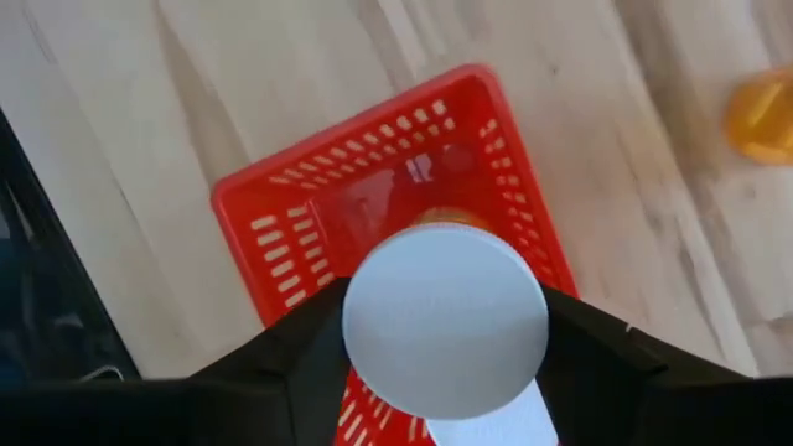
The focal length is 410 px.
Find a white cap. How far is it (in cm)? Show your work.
Position in the image: (444, 321)
Opposite edges: (342, 321), (547, 321)
Size in pixels = 547 - 342 = 205 px
Real size ≈ 4.2 cm
Distance from the camera = focal length * real size / size in pixels = 410 * 4.2 / 205 = 8.4 cm
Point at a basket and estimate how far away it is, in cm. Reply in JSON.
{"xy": [428, 154], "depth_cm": 18.8}
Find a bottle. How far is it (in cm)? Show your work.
Position in the image: (758, 122)
Opposite edges: (758, 76), (758, 161)
Size in pixels = 161 - 76 = 85 px
Real size ≈ 3.4 cm
Distance from the camera = focal length * real size / size in pixels = 410 * 3.4 / 85 = 16.4 cm
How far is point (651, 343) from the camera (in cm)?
6.9
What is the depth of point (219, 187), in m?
0.150
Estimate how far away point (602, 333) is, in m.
0.073
